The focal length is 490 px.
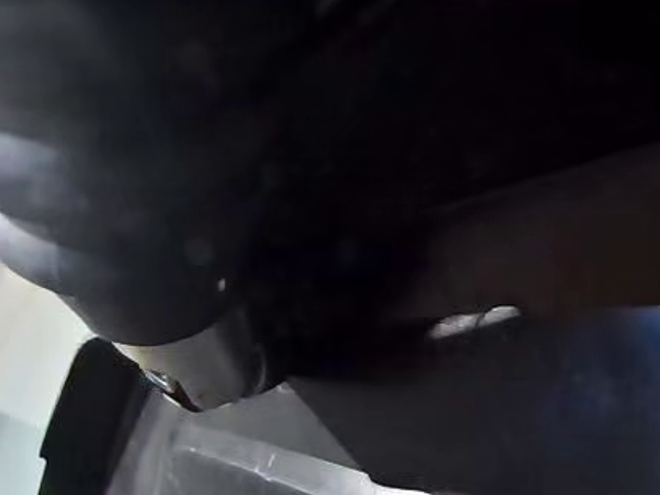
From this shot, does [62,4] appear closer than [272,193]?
Yes

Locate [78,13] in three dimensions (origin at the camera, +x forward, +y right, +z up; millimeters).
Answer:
(40, -19, 17)

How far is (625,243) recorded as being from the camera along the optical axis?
62mm

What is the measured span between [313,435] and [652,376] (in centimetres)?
7.0

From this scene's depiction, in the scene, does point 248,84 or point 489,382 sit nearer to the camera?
point 248,84

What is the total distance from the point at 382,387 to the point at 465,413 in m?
0.017

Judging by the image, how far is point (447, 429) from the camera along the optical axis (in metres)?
0.077

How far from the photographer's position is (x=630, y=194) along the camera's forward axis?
0.062m

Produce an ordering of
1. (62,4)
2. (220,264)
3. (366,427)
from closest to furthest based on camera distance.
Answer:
1. (62,4)
2. (220,264)
3. (366,427)

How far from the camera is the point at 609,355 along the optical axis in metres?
0.061

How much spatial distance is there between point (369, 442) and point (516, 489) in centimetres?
3.1

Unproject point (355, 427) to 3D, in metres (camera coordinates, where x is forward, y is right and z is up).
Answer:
(0.094, 0.005, -0.036)

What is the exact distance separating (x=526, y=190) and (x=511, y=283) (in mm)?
14

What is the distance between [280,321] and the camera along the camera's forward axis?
0.094 m

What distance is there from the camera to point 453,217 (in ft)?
0.271

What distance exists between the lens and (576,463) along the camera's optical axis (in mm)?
60

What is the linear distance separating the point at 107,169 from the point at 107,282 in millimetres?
16

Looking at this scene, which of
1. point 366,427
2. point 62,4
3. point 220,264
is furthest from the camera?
point 366,427

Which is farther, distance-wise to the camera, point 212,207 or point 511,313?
point 511,313

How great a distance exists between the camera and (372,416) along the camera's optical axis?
8.9 cm

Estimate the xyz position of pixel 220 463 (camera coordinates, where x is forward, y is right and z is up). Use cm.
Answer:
(13.2, -3.1, -6.0)

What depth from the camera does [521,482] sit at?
0.218 ft
